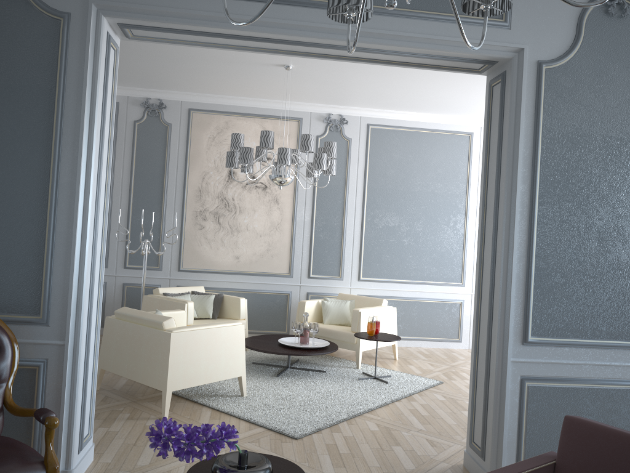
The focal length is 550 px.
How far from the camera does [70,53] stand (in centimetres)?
252

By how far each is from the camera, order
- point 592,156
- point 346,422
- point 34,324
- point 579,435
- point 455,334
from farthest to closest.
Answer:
1. point 455,334
2. point 346,422
3. point 592,156
4. point 34,324
5. point 579,435

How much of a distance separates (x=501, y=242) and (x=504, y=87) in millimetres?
810

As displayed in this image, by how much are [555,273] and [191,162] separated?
439 cm

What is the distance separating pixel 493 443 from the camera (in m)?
2.74

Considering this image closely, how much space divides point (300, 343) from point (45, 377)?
8.84 feet

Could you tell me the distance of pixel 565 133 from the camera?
2.79m

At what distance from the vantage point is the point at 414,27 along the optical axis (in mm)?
2709

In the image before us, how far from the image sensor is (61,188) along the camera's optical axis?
2.51 meters

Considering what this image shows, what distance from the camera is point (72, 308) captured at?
251cm

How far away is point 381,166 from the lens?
640 cm

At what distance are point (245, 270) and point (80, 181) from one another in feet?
12.4

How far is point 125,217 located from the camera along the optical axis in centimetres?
607

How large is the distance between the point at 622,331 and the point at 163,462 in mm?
2472

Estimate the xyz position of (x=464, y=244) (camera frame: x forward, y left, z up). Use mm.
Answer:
(6496, -1777, -205)

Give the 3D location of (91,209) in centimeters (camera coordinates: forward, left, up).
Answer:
(255, 104, 8)

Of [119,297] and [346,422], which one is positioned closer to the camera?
[346,422]

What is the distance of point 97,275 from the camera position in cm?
272

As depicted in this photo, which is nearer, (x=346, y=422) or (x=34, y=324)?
(x=34, y=324)

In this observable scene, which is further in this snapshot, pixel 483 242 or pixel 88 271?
pixel 483 242

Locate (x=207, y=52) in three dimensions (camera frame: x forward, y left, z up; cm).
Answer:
(468, 93, 150)

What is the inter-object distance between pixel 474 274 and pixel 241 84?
11.4ft

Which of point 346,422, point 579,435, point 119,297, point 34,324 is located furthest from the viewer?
point 119,297
